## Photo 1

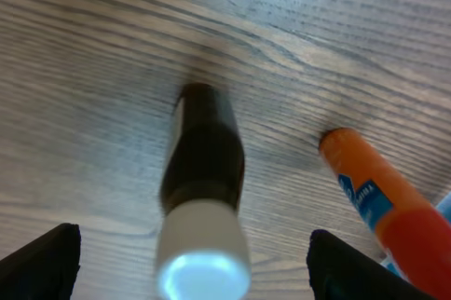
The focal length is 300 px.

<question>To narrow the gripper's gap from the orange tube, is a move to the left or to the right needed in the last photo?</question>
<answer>right</answer>
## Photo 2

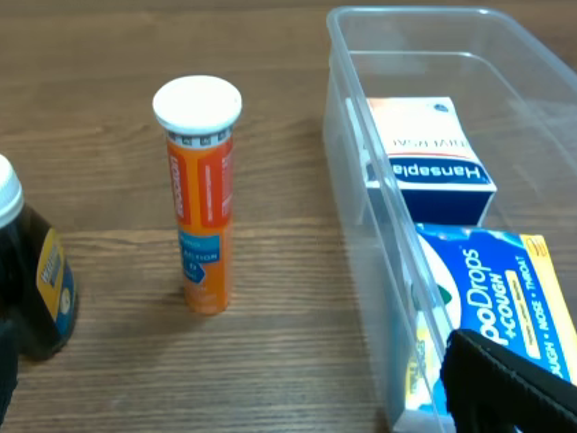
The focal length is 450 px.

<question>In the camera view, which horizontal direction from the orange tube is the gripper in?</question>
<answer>right</answer>
